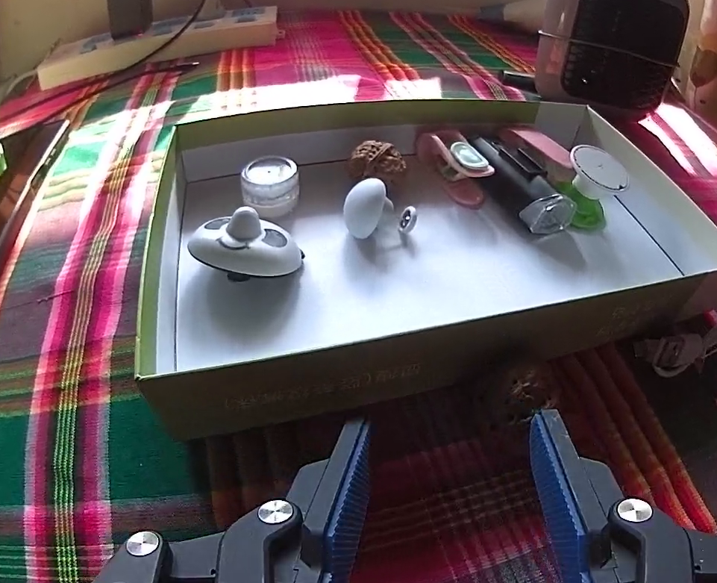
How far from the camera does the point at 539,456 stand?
99 millimetres

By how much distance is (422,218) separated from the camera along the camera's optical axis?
212 mm

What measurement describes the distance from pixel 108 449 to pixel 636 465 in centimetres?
18.2

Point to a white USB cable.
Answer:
[677, 348]

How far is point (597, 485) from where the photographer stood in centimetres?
7.8

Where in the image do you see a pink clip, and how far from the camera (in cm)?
(454, 165), 21.4 cm

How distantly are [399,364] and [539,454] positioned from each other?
49 millimetres

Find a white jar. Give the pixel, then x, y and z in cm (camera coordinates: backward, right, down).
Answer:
[271,184], at (-19.9, -4.0, -4.7)

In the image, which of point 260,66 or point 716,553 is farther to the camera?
point 260,66

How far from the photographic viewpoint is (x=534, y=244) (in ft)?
0.665

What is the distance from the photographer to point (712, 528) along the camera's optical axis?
109 mm

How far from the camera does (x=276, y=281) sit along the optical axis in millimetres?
182

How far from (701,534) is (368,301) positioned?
0.138 meters

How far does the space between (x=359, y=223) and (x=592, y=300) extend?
98mm

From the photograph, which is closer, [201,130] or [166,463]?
[166,463]

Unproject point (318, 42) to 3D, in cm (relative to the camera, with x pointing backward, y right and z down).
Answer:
(-40.0, -4.8, -23.9)

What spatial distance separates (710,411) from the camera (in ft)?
0.467

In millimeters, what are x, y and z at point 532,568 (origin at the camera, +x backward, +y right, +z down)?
(-110, 47, 82)

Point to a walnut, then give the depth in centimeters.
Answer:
[377,159], 20.4 centimeters

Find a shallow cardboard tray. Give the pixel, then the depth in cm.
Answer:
(379, 355), 12.6 cm

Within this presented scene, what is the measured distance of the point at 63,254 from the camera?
0.197m

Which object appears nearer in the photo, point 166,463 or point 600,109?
point 166,463

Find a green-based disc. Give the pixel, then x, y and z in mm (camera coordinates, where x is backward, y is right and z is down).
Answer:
(595,180), at (-190, 109, -54)
